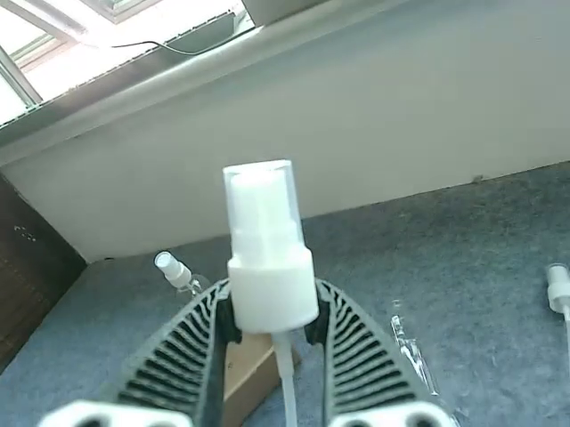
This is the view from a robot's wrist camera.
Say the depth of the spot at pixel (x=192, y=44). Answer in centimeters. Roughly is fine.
43
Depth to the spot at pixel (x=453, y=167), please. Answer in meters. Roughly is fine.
0.49
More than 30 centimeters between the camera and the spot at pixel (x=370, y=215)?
Yes.
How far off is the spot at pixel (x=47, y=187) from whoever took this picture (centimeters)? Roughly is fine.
65
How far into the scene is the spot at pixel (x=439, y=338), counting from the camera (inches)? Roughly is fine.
14
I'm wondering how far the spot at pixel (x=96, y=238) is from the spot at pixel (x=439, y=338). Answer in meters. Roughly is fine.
0.60
